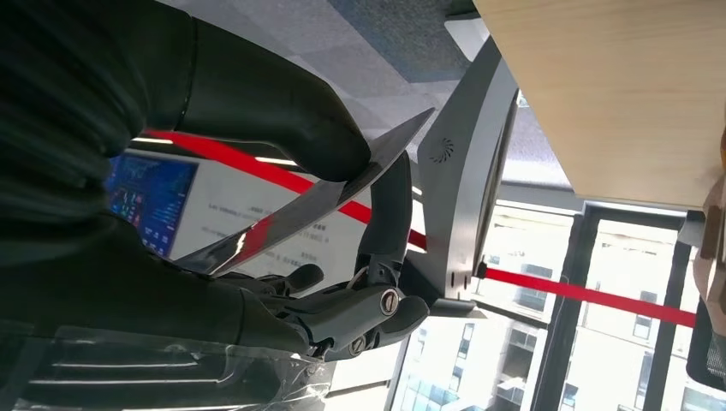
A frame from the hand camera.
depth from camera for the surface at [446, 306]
44.6 in.
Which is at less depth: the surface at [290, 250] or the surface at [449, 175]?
The surface at [449, 175].
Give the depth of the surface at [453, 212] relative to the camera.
46.4 in.
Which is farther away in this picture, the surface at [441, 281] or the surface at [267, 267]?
The surface at [267, 267].
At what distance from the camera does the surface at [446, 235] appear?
46.1 in.
